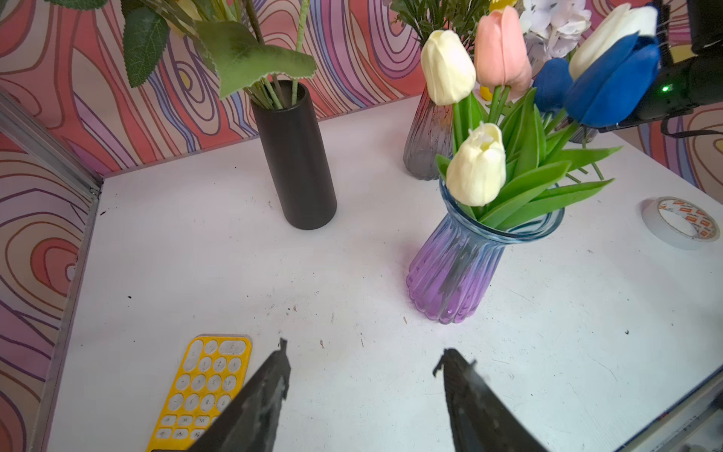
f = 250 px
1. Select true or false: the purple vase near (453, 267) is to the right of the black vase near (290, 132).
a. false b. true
b.
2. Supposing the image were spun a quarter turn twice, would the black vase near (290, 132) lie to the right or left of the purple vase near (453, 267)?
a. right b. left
a.
